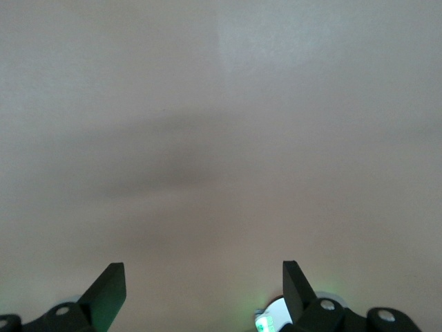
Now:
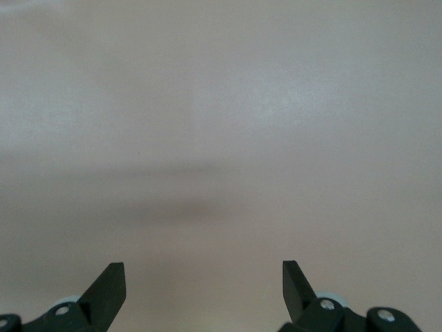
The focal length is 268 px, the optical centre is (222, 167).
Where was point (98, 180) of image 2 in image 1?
[123, 145]
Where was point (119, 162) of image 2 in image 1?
[143, 122]
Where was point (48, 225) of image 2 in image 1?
[78, 200]
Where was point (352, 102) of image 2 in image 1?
[406, 18]
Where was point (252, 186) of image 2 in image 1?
[293, 131]
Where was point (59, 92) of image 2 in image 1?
[59, 48]
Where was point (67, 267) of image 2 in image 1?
[106, 239]
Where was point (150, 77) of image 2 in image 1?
[164, 15]
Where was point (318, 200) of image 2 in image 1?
[365, 137]
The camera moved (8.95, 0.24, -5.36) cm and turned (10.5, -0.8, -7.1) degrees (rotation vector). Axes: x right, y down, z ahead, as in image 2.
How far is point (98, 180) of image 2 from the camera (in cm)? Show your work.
Same point in image 1: (123, 145)
Lens distortion: small
Corrected for the turn = (123, 145) rotated by (-10.5, 0.8, 7.1) degrees = (128, 182)
Disparity in x = 128 − 98 = 30 px
Pixels from centre = 128 − 222 = -94 px
Depth = (focal length × move right − pixels from centre × move ahead) / disparity = (268 × 8.95 − (-94) × (-5.36)) / 30 = (2398.6 − 503.84) / 30 = 1894.76 / 30 = 63.2 cm
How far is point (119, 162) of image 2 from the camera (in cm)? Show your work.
Same point in image 1: (143, 122)
Lens distortion: small
Corrected for the turn = (143, 122) rotated by (-10.5, 0.8, 7.1) degrees = (151, 163)
Disparity in x = 151 − 119 = 32 px
Pixels from centre = 151 − 222 = -71 px
Depth = (focal length × move right − pixels from centre × move ahead) / disparity = (268 × 8.95 − (-71) × (-5.36)) / 32 = (2398.6 − 380.56) / 32 = 2018.04 / 32 = 63.1 cm
